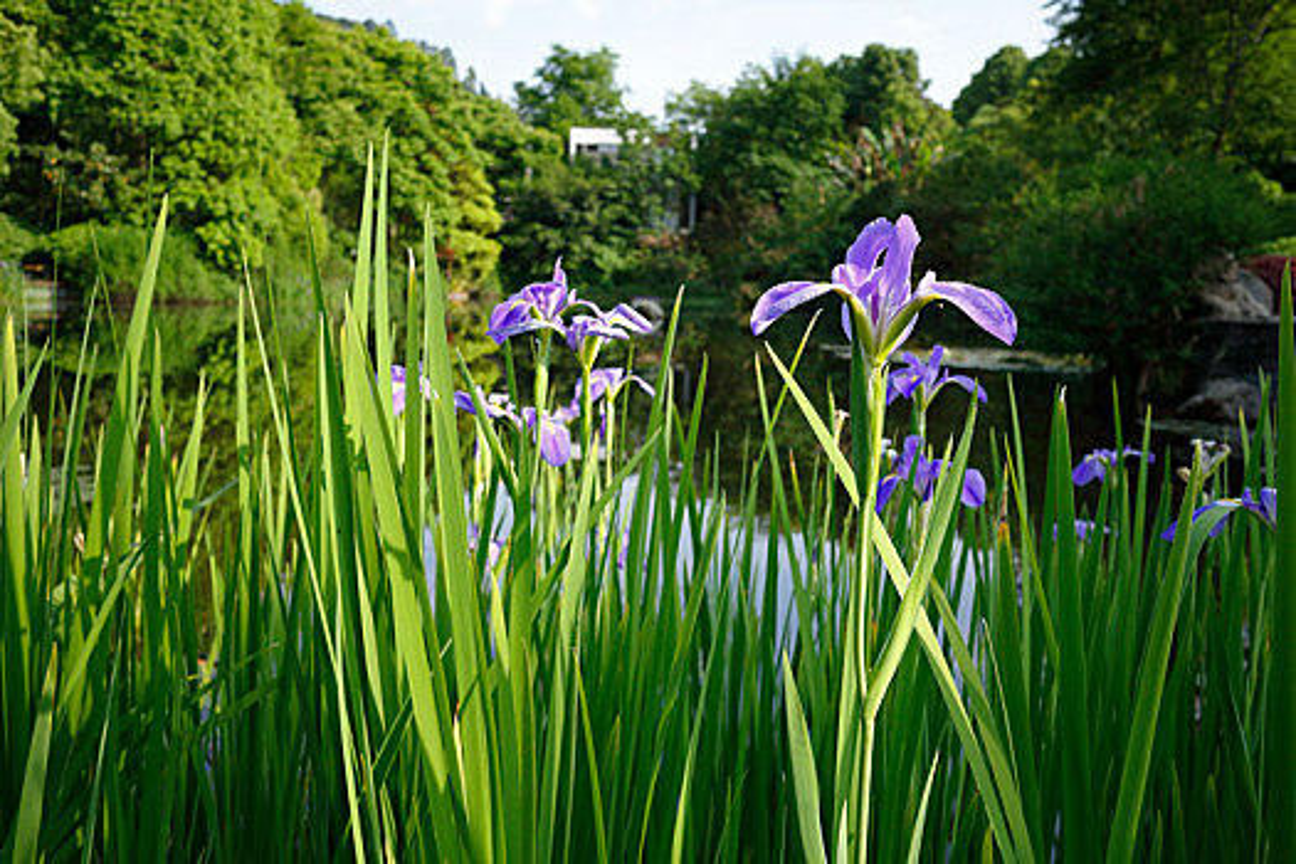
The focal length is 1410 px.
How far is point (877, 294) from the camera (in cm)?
61.1
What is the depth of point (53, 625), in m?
0.653
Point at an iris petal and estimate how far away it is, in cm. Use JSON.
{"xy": [783, 302], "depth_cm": 60.9}
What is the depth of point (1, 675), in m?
0.652
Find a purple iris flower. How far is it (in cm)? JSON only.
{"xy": [887, 292], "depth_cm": 61.1}
